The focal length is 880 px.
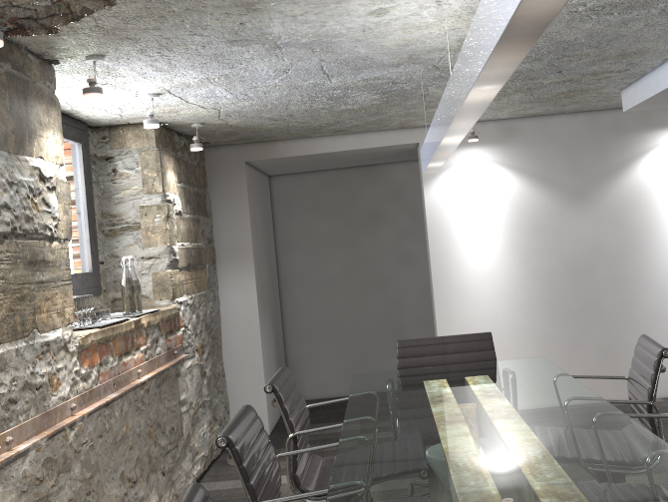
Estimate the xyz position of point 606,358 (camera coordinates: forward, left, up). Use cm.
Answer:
(641, -200, -79)

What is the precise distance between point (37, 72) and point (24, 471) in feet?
4.77

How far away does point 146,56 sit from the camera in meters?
3.57

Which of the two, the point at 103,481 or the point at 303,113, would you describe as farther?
the point at 303,113

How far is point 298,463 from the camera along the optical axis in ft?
11.0

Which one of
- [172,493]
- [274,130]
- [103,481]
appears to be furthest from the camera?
[274,130]

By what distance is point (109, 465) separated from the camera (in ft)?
12.5

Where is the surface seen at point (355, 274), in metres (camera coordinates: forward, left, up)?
(7.87, -0.19, -0.21)

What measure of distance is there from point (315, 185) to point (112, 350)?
414cm

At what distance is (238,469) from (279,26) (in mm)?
1640

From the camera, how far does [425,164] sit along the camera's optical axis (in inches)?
153

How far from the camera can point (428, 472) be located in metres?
2.32

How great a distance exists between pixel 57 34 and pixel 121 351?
1535 millimetres

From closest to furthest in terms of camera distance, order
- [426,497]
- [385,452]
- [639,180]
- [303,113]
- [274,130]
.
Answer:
[426,497] → [385,452] → [303,113] → [274,130] → [639,180]

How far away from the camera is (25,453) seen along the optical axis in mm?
3002

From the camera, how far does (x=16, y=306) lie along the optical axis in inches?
119

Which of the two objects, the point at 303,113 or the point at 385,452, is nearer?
the point at 385,452

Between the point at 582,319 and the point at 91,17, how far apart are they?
453 cm

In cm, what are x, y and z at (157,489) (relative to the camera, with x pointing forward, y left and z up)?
(449, 88, -118)

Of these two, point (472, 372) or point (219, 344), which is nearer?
point (472, 372)

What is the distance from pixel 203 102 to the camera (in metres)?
4.71

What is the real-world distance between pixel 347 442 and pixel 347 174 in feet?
17.2

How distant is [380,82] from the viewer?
14.9 ft
